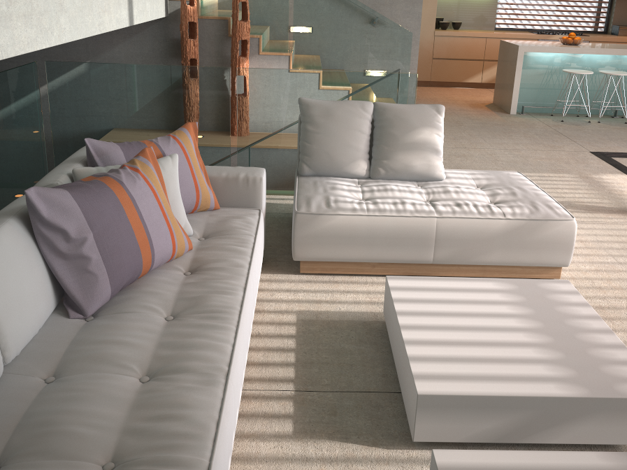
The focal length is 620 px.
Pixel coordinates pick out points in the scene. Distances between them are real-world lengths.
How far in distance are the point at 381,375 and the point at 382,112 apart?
6.02 feet

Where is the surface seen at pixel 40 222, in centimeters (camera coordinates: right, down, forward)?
(-99, -5, 226)

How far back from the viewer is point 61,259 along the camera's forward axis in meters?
2.33

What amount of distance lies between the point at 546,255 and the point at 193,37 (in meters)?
4.24

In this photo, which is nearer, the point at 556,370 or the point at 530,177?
the point at 556,370

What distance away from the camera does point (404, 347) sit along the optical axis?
249 cm

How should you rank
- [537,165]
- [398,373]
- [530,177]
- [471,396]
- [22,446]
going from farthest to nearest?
[537,165] → [530,177] → [398,373] → [471,396] → [22,446]

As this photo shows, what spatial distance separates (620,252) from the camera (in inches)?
158

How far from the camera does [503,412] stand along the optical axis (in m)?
2.24

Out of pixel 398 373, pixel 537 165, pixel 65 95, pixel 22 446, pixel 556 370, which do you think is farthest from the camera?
pixel 537 165

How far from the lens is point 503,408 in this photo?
7.33 feet

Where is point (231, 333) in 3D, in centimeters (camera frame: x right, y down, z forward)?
(-29, 35, 225)

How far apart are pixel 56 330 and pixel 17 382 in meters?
0.29

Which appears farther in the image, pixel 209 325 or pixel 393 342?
pixel 393 342

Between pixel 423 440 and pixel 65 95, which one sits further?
pixel 65 95

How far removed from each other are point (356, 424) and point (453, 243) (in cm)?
135

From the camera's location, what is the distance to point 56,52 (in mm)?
6307

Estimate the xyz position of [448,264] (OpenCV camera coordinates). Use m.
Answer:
(0.77, 0.17, 3.54)

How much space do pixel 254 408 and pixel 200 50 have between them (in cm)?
470

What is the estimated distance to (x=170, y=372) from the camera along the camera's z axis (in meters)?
2.04

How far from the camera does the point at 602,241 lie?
13.6 ft

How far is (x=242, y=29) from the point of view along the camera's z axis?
6.05 m

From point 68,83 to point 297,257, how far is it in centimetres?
230
